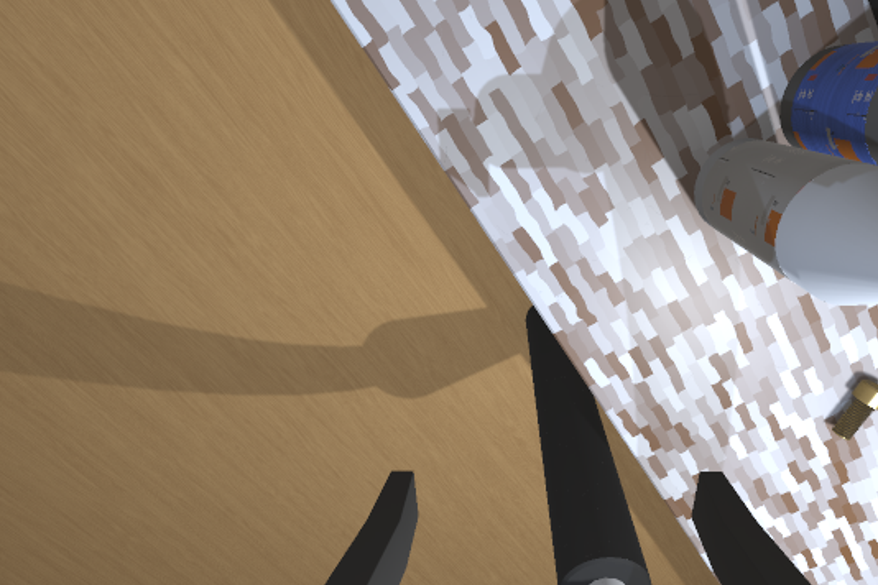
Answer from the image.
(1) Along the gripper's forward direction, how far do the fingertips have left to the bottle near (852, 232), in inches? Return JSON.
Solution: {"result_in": 4.1}
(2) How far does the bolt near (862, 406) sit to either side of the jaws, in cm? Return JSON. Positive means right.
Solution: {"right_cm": 26.8}
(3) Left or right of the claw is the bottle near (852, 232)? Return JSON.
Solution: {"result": "right"}
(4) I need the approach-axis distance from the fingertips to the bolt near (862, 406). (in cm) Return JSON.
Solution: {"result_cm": 25.1}
